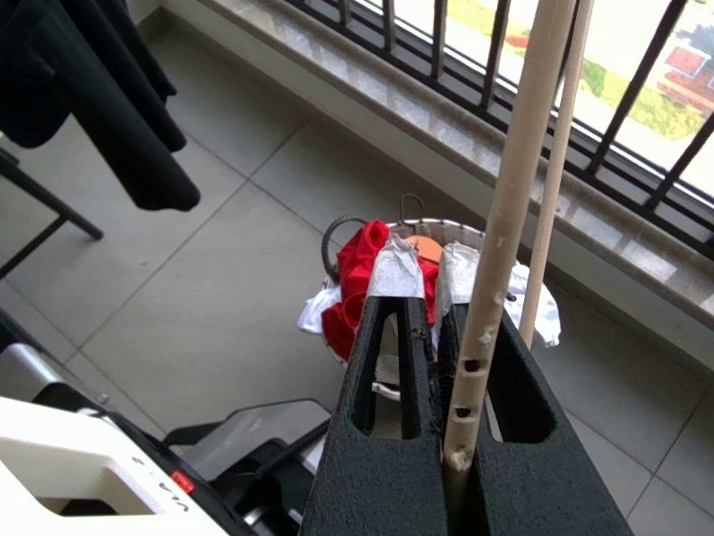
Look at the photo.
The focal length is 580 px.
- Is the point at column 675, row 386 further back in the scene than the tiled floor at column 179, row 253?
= No
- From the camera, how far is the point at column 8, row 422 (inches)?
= 12.7
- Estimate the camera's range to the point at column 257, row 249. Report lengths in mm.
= 1502
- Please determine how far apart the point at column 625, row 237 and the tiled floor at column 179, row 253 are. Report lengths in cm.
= 104.8
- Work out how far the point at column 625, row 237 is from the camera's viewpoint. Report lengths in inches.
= 44.1
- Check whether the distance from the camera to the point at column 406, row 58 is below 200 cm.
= Yes
